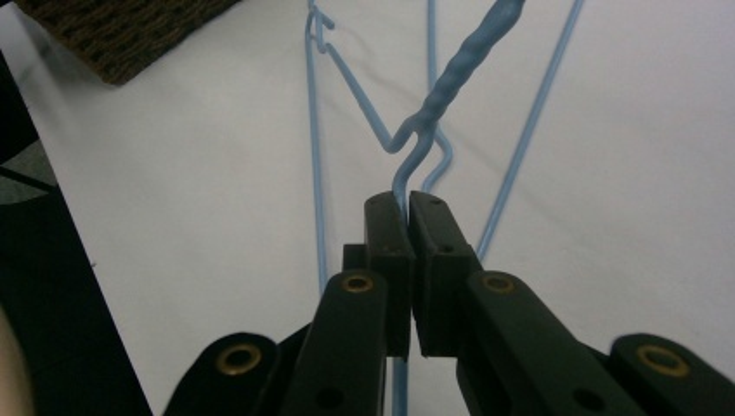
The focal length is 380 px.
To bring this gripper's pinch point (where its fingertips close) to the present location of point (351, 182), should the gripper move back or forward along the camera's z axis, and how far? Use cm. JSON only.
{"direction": "forward", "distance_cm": 11.0}

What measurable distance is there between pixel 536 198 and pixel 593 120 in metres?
0.06

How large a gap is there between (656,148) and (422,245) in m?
0.18

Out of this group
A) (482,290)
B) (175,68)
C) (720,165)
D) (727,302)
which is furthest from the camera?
(175,68)

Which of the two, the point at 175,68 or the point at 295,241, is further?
the point at 175,68

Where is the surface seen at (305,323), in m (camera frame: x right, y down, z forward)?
(-0.031, 0.059, 0.192)

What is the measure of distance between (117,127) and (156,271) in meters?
0.14

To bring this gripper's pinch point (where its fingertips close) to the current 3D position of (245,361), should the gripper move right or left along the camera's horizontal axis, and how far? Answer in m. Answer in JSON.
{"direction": "left", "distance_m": 0.028}

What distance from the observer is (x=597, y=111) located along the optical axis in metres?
0.21

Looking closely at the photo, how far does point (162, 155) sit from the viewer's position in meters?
0.27

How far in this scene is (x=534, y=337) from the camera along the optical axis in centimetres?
5.8

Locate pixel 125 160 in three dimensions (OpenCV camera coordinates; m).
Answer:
(-0.177, -0.035, 0.275)

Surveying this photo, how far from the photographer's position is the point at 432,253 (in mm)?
75

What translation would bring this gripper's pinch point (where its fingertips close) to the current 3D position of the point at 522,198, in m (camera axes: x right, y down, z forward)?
(0.072, -0.011, 0.082)

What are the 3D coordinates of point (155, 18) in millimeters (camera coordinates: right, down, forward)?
(-167, -150, 296)

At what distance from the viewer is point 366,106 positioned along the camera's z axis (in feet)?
0.80

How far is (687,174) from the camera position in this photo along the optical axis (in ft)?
0.59

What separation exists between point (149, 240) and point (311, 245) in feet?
0.36

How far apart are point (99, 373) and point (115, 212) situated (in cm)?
10.7

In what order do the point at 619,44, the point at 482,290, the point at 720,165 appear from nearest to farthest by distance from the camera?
the point at 482,290, the point at 720,165, the point at 619,44

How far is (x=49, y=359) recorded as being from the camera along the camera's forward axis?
0.25 metres

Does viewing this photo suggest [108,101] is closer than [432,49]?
No

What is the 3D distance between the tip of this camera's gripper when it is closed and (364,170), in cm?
11.6

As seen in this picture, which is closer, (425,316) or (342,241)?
(425,316)

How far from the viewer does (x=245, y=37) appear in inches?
11.96

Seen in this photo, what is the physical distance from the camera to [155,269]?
0.749 feet

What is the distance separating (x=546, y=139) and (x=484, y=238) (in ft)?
0.22
